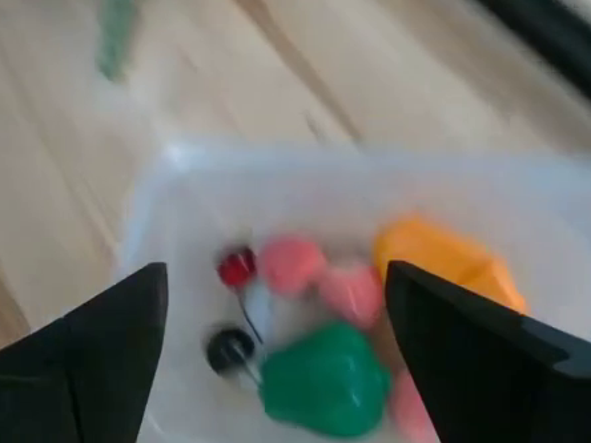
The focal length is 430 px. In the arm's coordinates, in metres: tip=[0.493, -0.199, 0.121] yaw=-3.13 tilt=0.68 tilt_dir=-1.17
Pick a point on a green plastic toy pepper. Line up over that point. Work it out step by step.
Green plastic toy pepper: at (326, 378)
Where the gripper would land: (327, 299)
Error right in the picture ≈ 0.001 m
Error up in the picture ≈ -0.033 m
Picture right, in the arm's axes = (cos(yaw), sin(yaw)) = (cos(-3.13), sin(-3.13)) = (-1.000, -0.012)
Picture up, in the arm's axes = (-sin(yaw), cos(yaw)) = (0.012, -1.000)
Move = error right × picture right + error up × picture up = 0.001 × (-1.000, -0.012) + (-0.033) × (0.012, -1.000) = (-0.001, 0.033) m
Goal = tip + move = (0.493, -0.199) + (-0.001, 0.033) = (0.492, -0.166) m
Distance to move = √((-0.001)² + 0.033²) = 0.033 m
Already lined up (within 0.02 m)? 0.033 ≥ 0.02, so no
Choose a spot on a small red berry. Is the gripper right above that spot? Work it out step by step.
Small red berry: at (237, 265)
Where the gripper would land: (327, 299)
Error right in the picture ≈ -0.045 m
Error up in the picture ≈ 0.018 m
Picture right, in the arm's axes = (cos(yaw), sin(yaw)) = (cos(-3.13), sin(-3.13)) = (-1.000, -0.012)
Picture up, in the arm's axes = (-sin(yaw), cos(yaw)) = (0.012, -1.000)
Move = error right × picture right + error up × picture up = -0.045 × (-1.000, -0.012) + 0.018 × (0.012, -1.000) = (0.045, -0.017) m
Goal = tip + move = (0.493, -0.199) + (0.045, -0.017) = (0.538, -0.216) m
Distance to move = √(0.045² + (-0.017)²) = 0.048 m
Lined up (within 0.02 m)? 0.048 ≥ 0.02, so no
